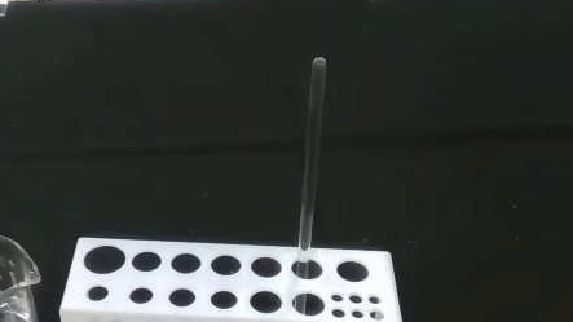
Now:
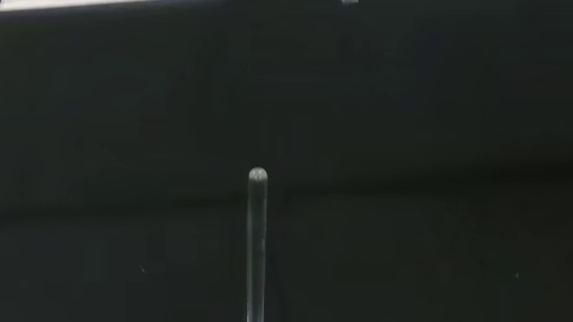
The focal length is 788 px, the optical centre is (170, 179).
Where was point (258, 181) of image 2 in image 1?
[319, 66]
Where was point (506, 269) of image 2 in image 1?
[505, 202]
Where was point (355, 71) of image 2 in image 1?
[382, 53]
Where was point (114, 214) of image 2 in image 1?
[180, 154]
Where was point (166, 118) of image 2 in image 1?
[221, 84]
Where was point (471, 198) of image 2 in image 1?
[478, 150]
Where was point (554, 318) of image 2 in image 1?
[543, 237]
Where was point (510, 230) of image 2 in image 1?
[510, 174]
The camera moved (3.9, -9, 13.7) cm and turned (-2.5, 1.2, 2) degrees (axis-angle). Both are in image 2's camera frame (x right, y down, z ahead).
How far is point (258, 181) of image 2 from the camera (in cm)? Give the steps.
In image 1: (319, 66)
Lens distortion: small
With the camera's turn undone = (319, 66) rotated by (2.5, -1.2, -2) degrees = (298, 26)
Parallax in y = 26 − 181 = -155 px
Pixels from centre = 26 − 179 = -153 px
Depth = (focal length × move down − pixels from centre × move ahead) ÷ parallax = (788 × (-9) − (-153) × 13.7) ÷ (-155) = (-7092 − (-2096.1)) ÷ (-155) = -4995.9 ÷ (-155) = 32.2 cm
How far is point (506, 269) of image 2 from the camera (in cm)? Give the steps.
In image 1: (505, 202)
Lens distortion: small
With the camera's turn undone = (505, 202) rotated by (2.5, -1.2, -2) degrees = (486, 156)
Parallax in y = 156 − 269 = -113 px
Pixels from centre = 156 − 179 = -23 px
Depth = (focal length × move down − pixels from centre × move ahead) ÷ parallax = (788 × (-9) − (-23) × 13.7) ÷ (-113) = (-7092 − (-315.1)) ÷ (-113) = -6776.9 ÷ (-113) = 60.0 cm
